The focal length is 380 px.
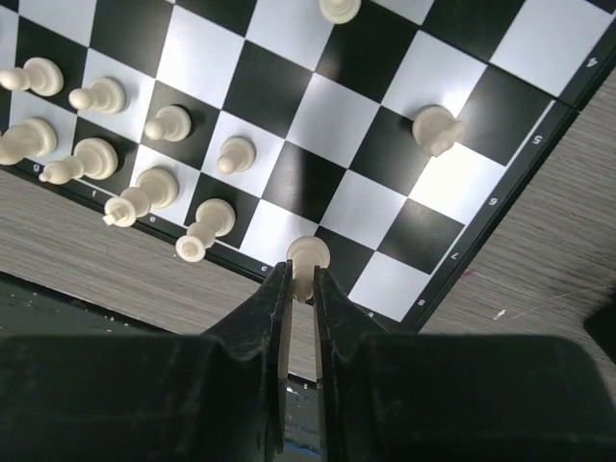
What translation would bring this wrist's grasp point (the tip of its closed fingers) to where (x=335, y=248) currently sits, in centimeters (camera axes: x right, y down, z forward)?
(1.6, -0.9, 4.2)

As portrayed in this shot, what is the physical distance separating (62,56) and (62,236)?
4.23 inches

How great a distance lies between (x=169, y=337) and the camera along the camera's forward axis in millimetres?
34

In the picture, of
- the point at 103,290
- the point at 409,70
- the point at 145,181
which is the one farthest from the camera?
the point at 103,290

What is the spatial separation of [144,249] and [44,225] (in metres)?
0.062

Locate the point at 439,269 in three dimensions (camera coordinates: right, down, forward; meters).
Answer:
(0.066, 0.020, 0.191)

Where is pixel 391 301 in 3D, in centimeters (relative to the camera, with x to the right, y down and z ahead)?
(4.4, 3.8, 20.2)

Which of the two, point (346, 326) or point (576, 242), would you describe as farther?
point (576, 242)

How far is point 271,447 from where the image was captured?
82 mm

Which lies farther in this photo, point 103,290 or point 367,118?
point 103,290

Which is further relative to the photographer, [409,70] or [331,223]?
[331,223]

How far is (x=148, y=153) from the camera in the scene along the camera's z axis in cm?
18.0

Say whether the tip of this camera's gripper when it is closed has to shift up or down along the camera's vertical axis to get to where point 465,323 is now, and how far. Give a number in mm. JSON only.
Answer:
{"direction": "down", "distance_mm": 37}

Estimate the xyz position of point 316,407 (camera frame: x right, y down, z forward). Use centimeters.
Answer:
(0.5, 12.3, 26.1)

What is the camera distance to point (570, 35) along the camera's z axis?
144 millimetres

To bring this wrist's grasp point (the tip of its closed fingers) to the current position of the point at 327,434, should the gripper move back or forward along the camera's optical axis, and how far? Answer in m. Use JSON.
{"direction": "back", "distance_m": 0.078}

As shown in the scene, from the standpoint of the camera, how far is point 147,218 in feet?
0.641

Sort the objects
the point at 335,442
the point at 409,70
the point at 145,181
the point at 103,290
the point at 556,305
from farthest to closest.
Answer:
the point at 103,290 → the point at 556,305 → the point at 145,181 → the point at 409,70 → the point at 335,442

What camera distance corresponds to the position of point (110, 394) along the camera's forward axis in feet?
0.101

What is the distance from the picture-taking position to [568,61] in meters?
0.147

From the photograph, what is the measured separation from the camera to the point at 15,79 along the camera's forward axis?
150mm

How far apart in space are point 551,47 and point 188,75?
149mm

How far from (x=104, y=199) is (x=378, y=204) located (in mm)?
139

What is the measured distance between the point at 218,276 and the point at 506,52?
0.182 metres

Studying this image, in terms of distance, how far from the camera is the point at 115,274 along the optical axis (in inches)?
9.14

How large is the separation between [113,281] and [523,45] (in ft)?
0.815

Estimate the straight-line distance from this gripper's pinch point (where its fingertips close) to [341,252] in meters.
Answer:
0.047
